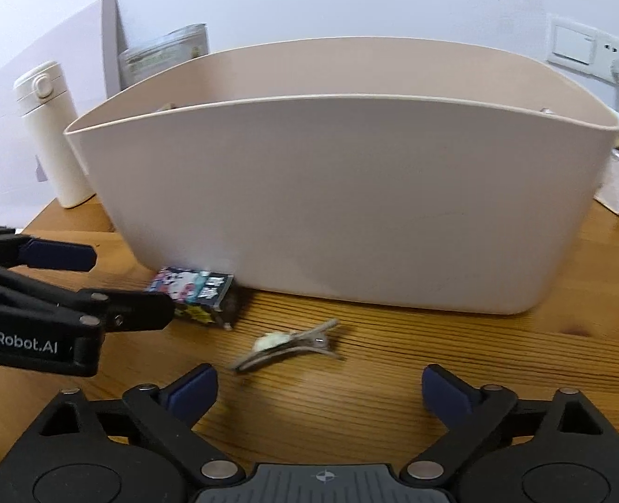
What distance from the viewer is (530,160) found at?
0.325 feet

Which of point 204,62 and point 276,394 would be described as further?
point 204,62

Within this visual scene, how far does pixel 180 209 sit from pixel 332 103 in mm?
94

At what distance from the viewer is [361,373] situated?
15.9 cm

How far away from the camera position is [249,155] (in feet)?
0.42

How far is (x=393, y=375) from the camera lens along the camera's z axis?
156mm

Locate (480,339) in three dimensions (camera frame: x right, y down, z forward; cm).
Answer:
(9.0, 4.5, 16.4)

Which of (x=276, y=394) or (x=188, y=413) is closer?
(x=188, y=413)

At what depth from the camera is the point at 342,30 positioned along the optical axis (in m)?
0.49

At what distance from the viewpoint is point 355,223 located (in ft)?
0.46

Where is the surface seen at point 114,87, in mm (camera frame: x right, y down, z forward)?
(-399, -345, 574)

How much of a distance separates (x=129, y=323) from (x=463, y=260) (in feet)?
0.48

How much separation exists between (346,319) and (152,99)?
0.740 ft

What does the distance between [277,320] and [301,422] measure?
6.3 cm

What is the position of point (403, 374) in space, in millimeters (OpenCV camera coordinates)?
(45, 59, 155)

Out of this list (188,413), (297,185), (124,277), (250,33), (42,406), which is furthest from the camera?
(250,33)

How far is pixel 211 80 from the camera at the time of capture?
0.967ft

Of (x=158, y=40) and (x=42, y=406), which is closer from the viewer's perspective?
(x=42, y=406)

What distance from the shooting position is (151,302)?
14.7 centimetres

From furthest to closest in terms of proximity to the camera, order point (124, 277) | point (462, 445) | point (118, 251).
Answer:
point (118, 251), point (124, 277), point (462, 445)

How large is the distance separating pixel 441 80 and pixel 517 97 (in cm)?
6.6

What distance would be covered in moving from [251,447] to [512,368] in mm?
134

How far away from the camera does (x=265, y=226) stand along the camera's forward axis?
0.15m
